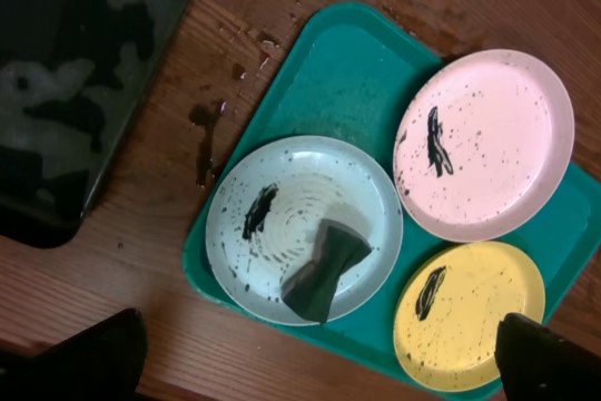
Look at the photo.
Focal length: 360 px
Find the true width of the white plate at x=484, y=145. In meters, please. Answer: 0.182 m
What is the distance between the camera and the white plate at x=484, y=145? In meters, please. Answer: 0.361 m
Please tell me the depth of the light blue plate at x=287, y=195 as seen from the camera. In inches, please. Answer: 13.5 in
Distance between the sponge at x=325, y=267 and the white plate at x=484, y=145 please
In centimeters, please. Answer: 20.0 cm
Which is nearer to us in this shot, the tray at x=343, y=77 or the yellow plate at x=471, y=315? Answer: The tray
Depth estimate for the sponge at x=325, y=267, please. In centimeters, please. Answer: 33.9 cm
